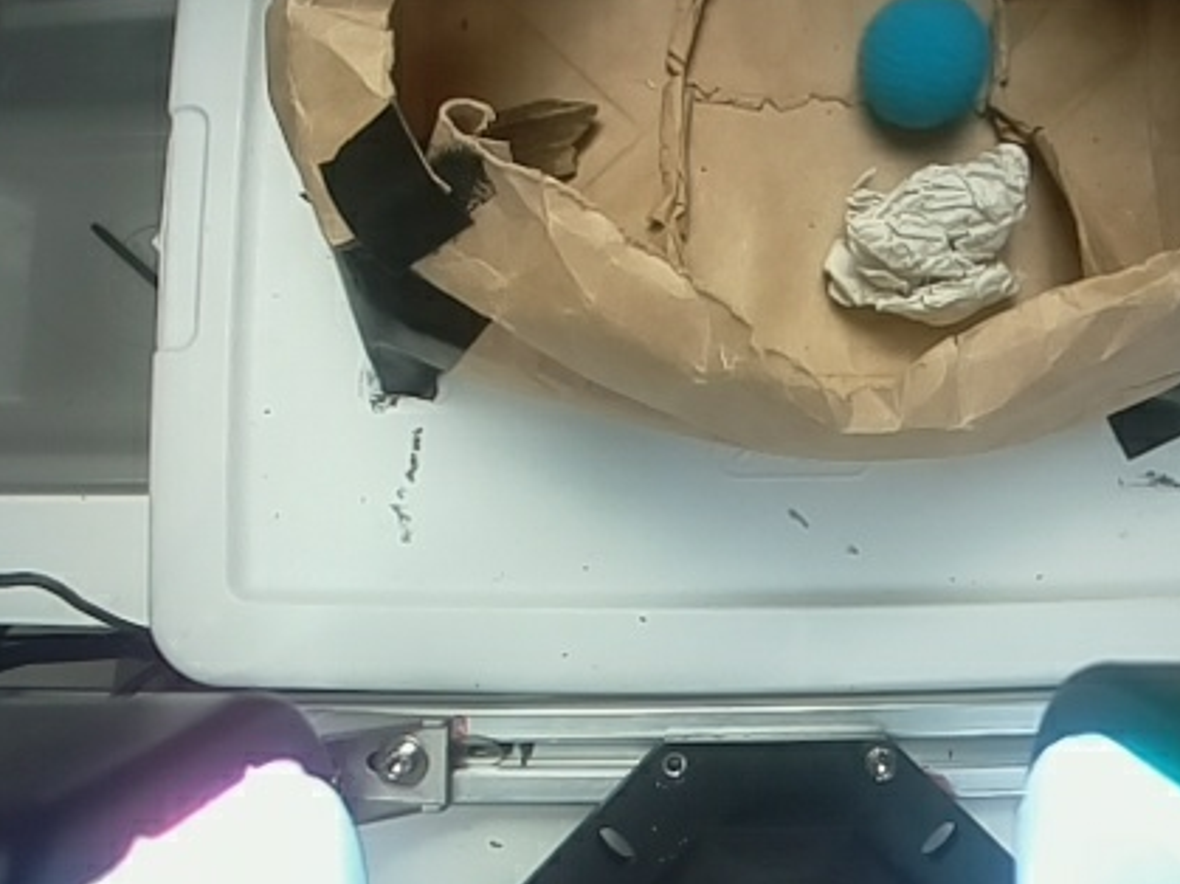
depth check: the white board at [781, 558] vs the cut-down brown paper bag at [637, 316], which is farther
white board
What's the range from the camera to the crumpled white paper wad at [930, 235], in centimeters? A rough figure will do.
26
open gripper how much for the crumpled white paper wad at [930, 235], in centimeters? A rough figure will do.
5
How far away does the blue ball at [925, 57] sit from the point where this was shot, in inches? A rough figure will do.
11
